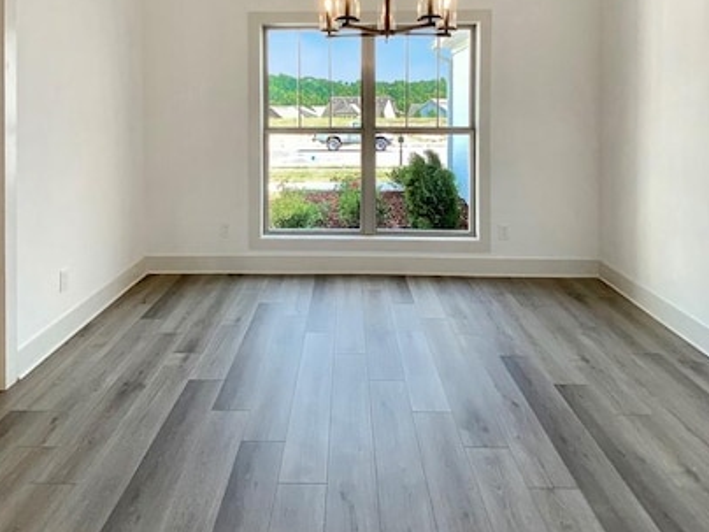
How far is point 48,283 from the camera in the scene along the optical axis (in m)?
3.66

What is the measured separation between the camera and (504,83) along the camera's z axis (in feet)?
18.2

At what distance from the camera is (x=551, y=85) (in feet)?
18.2

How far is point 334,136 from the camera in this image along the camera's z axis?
5815 mm

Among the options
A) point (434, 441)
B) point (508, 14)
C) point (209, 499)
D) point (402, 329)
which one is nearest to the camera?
point (209, 499)

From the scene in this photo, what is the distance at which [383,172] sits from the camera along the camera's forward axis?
5850 millimetres

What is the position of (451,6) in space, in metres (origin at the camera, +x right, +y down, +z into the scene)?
(0.52, -1.39, 3.44)

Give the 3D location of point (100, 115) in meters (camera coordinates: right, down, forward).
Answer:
(-1.77, -1.05, 4.43)

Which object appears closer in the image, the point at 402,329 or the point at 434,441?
the point at 434,441

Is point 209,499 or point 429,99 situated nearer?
point 209,499

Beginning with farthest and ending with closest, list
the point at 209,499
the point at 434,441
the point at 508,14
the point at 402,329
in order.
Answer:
the point at 508,14 > the point at 402,329 > the point at 434,441 > the point at 209,499

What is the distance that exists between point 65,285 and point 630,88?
163 inches

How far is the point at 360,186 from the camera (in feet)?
19.2

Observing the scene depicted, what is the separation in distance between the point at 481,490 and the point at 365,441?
1.74 ft

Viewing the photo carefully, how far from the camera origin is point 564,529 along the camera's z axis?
2.09 meters

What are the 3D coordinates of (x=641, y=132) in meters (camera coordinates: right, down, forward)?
(2.03, -0.95, 4.68)

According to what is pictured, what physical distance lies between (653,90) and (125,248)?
159 inches

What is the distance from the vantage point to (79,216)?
4126mm

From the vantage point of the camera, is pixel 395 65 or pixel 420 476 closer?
pixel 420 476

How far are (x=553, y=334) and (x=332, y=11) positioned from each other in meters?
2.34

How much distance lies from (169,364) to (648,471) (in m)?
2.32

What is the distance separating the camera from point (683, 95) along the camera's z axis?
3988 millimetres

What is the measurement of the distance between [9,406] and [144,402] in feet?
1.98
